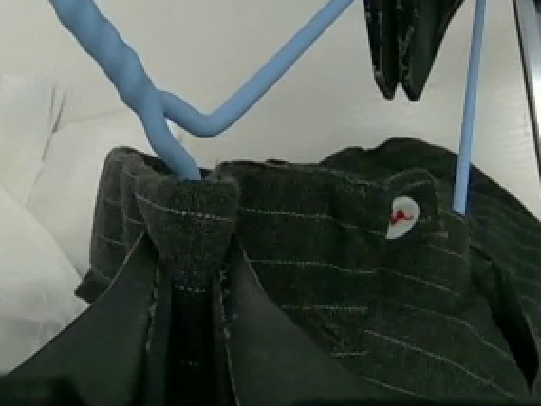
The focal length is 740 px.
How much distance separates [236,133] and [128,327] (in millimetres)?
437

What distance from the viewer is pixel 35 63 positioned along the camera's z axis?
1.909ft

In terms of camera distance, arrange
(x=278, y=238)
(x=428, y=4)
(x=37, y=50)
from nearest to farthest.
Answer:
(x=278, y=238)
(x=428, y=4)
(x=37, y=50)

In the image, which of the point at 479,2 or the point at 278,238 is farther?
the point at 479,2

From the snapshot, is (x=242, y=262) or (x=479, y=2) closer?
(x=242, y=262)

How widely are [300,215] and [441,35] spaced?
3.50 inches

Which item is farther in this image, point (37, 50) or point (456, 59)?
point (37, 50)

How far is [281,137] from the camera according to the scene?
0.519m

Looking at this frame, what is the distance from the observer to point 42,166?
0.549m

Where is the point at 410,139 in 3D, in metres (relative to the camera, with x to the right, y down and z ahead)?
(0.086, -0.040, 0.470)

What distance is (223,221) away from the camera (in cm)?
12.7

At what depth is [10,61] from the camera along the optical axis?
23.14 inches

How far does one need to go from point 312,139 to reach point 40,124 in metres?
0.213

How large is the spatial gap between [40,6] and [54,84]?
0.248 feet

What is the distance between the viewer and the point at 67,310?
1.488 feet

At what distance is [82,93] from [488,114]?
29.6 cm

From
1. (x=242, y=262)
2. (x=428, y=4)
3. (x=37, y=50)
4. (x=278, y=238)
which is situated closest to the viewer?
(x=242, y=262)

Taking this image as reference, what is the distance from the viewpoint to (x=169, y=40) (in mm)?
555

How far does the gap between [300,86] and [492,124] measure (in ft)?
0.421

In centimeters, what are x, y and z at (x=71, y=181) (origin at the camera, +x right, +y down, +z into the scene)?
(-14.7, -1.6, 53.6)

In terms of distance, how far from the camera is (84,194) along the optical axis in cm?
53.0

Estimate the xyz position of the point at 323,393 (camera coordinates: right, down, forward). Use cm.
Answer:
(0.5, 1.9, 7.7)

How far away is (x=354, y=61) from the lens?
0.518 m
